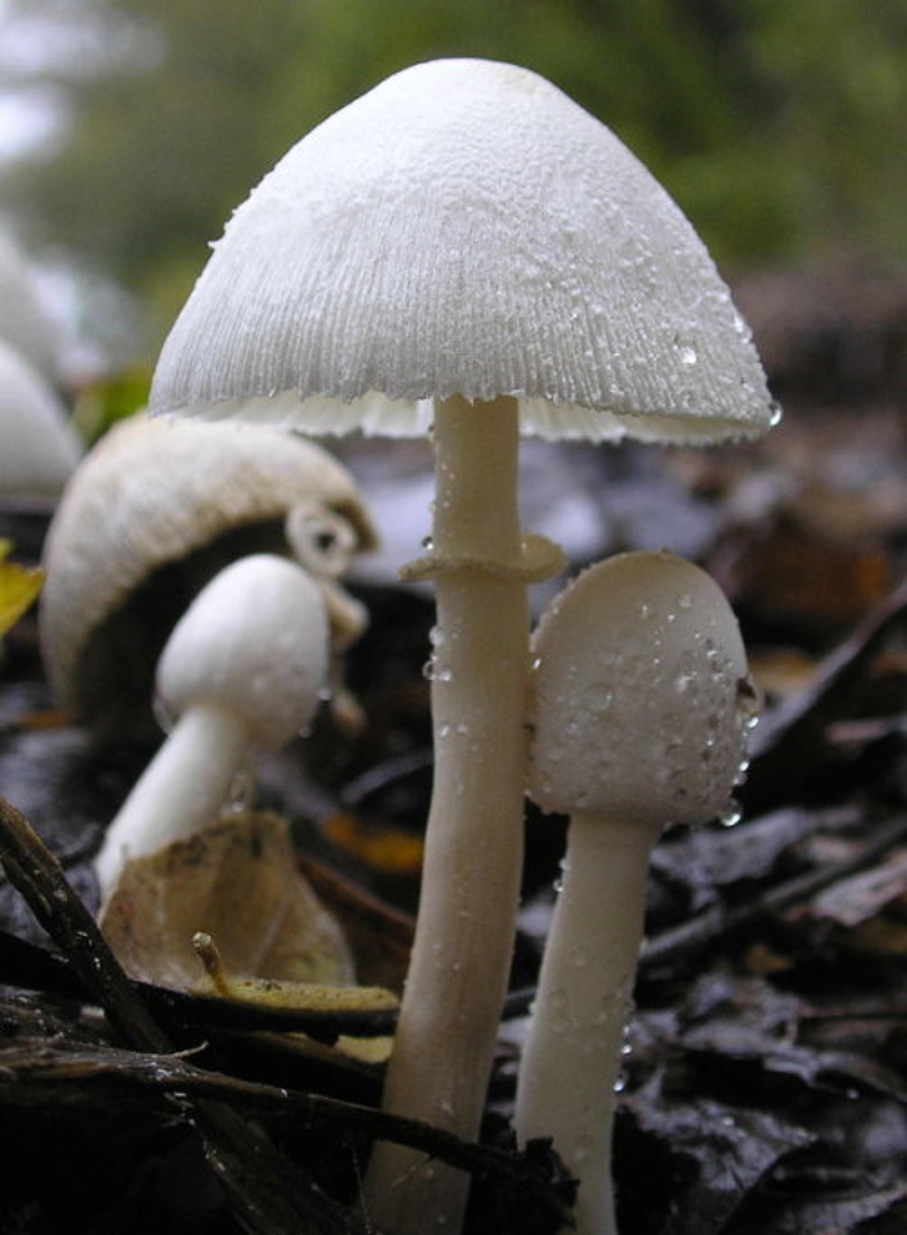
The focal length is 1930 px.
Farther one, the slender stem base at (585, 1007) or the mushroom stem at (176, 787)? The mushroom stem.
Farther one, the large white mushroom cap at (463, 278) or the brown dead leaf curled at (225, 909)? The brown dead leaf curled.
